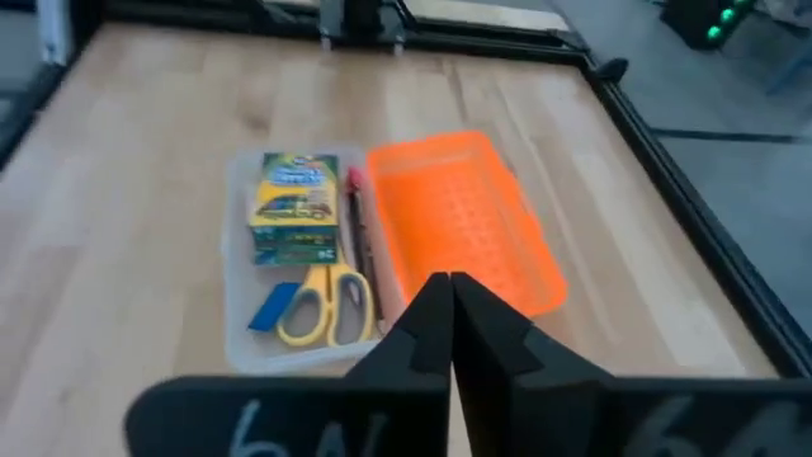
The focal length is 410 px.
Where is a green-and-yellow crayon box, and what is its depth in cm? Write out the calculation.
Position in the image: (294, 210)
Endpoints: (253, 208), (336, 208)
Size in the image = 336 - 253 = 83 px
Physical size ~ 7.1 cm
Depth = focal length * physical size / size in the image = 410 * 7.1 / 83 = 35.1 cm
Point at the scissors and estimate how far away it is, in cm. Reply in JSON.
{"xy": [331, 279], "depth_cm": 34.9}
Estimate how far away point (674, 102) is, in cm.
264.4
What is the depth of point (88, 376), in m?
0.289
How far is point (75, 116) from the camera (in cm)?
44.2
